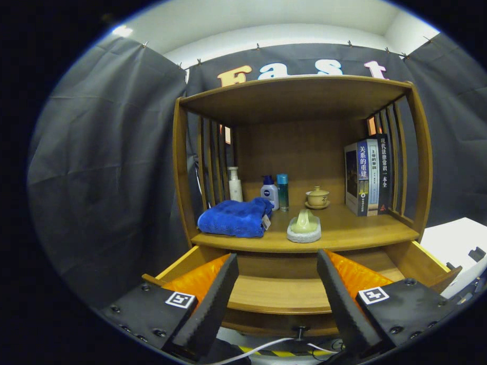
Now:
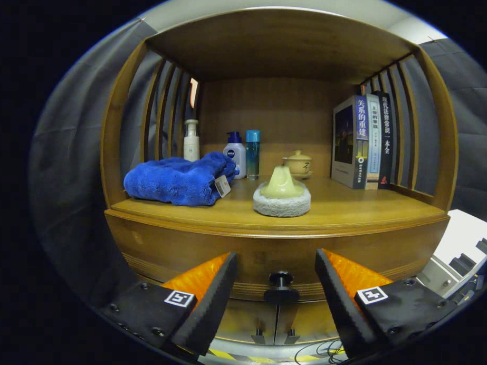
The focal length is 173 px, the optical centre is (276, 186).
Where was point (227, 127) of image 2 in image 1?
[260, 168]
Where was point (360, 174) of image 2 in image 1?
[362, 205]
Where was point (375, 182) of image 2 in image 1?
[375, 210]
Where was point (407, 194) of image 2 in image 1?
[398, 218]
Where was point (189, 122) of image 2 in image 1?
[231, 169]
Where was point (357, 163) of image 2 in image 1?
[360, 197]
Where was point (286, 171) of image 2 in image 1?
[306, 215]
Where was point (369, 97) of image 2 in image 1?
[369, 142]
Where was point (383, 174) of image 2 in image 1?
[382, 203]
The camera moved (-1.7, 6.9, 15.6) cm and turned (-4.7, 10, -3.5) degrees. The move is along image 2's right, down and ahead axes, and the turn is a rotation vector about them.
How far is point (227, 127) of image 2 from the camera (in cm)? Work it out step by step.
In image 1: (260, 168)
Lens distortion: too large to triangulate
Estimated depth: about 50.7 cm
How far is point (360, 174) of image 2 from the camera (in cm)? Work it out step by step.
In image 1: (362, 205)
Lens distortion: too large to triangulate
Estimated depth: about 35.6 cm
